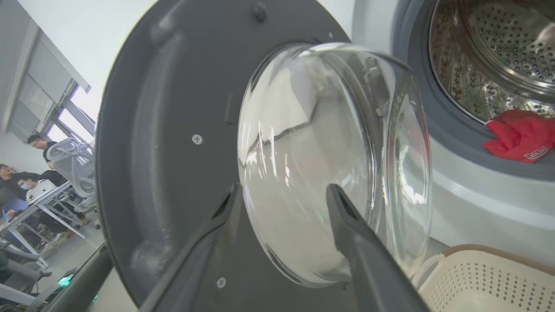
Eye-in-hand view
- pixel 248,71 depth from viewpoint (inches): 6.4
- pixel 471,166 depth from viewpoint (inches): 14.5
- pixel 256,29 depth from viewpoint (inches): 6.6
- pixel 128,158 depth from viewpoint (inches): 4.7
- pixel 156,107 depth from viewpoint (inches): 4.8
